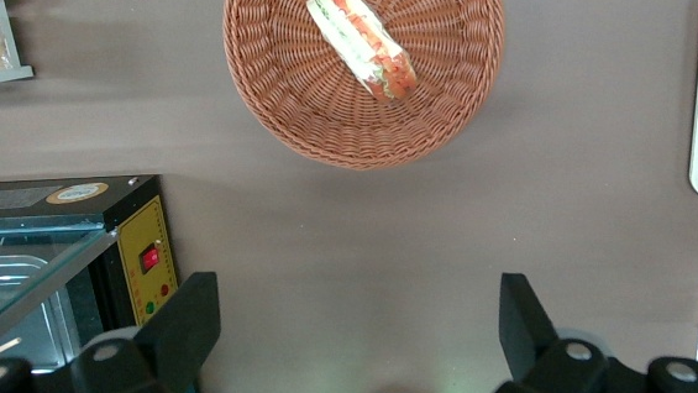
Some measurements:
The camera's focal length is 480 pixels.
(1) is the sandwich seen at (361, 52) on the gripper's right side
(Y/N)
Solution: N
(2) Project the fingertip-to-sandwich seen at (361, 52) vector onto the approach axis: how long is it? Give it in cm.
Solution: about 30.8 centimeters
(3) what in-plane offset gets the end effector aligned with the basket seen at (279, 90) in the wrist cam view
Give it in cm.
Solution: 12.2 centimeters to the left and 2.9 centimeters up
(4) What distance separates the basket seen at (279, 90) from the camera? Give it in cm.
Solution: about 55.2 centimeters
